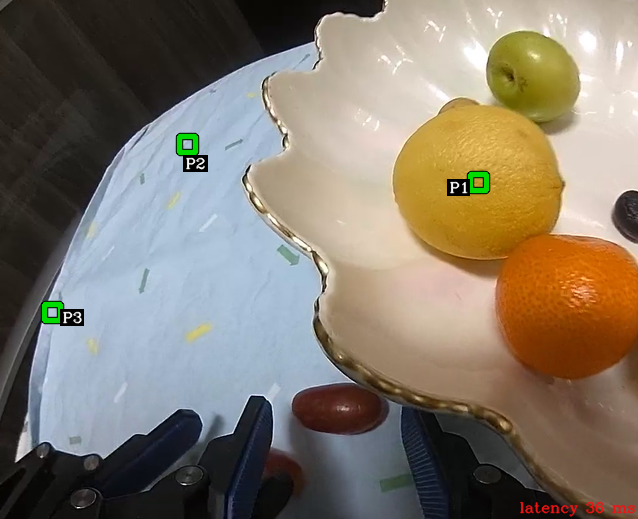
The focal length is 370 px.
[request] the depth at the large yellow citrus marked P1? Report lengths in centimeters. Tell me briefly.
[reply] The depth is 9.9 centimetres.
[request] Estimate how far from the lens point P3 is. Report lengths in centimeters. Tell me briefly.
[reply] 23.5 centimetres.
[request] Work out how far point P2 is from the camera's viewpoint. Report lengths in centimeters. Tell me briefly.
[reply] Somewhere near 28.4 centimetres.
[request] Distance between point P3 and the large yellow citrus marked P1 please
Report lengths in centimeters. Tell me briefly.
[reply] They're about 29.6 centimetres apart.
